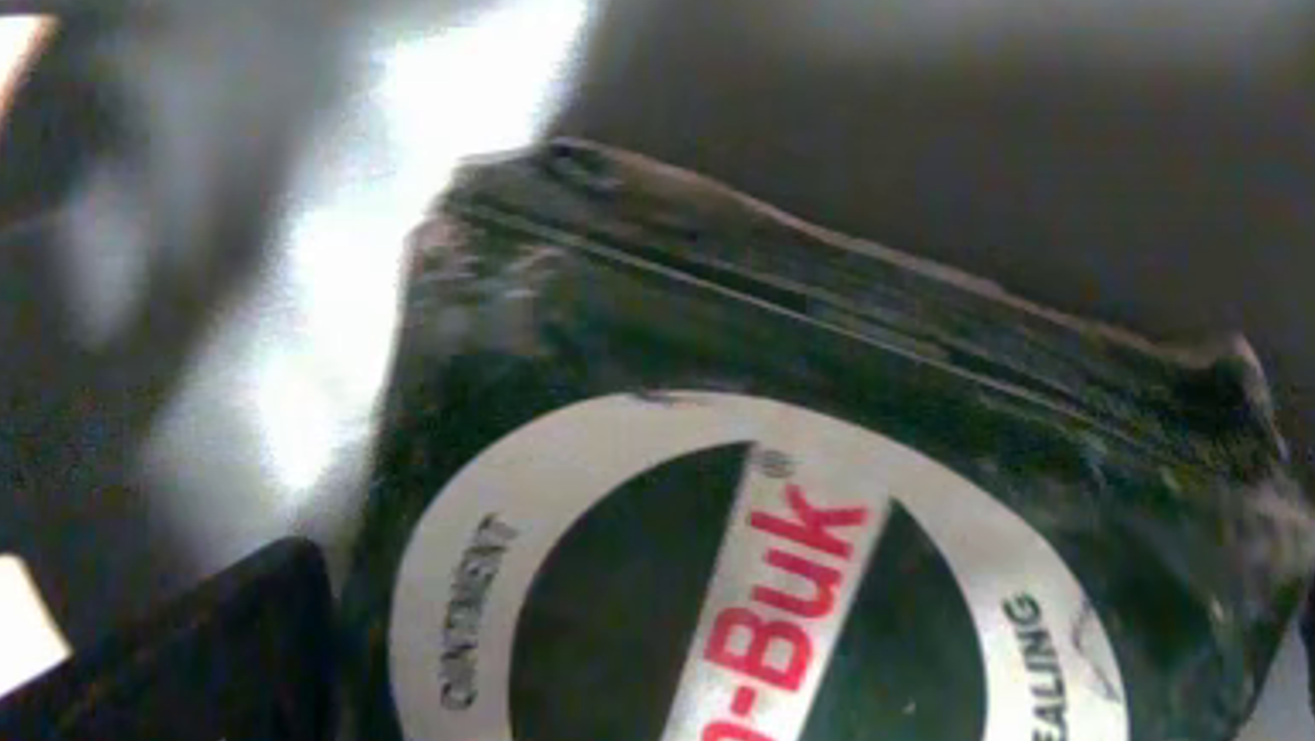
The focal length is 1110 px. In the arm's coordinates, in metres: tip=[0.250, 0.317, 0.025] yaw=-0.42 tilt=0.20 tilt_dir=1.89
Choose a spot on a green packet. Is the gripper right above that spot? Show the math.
Green packet: at (841, 541)
Going straight down, the gripper lands at: (803, 599)
Gap right in the picture: about 0.004 m
Gap up in the picture: about 0.013 m
Picture right, in the arm's axes = (cos(yaw), sin(yaw)) = (cos(-0.42), sin(-0.42)) = (0.913, -0.408)
Picture up, in the arm's axes = (-sin(yaw), cos(yaw)) = (0.408, 0.913)
Move = gap right * picture right + gap up * picture up = 0.004 * (0.913, -0.408) + 0.013 * (0.408, 0.913) = (0.009, 0.010) m
Target = tip + move = (0.250, 0.317) + (0.009, 0.010) = (0.259, 0.327) m
Length of the move = sqrt(0.009^2 + 0.010^2) = 0.013 m
Lined up (within 0.02 m)? 0.013 < 0.02, so yes
